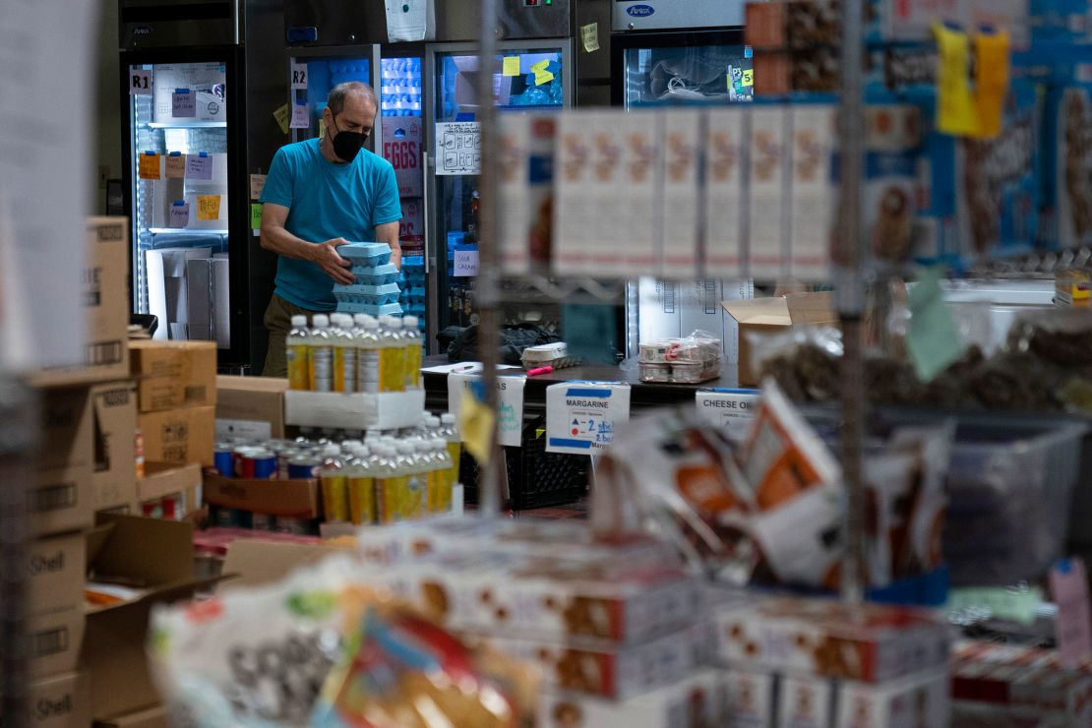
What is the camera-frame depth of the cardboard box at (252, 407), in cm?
896.9
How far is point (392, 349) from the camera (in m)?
8.570
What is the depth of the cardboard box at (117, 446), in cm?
716.0
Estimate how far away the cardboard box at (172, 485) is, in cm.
790.0
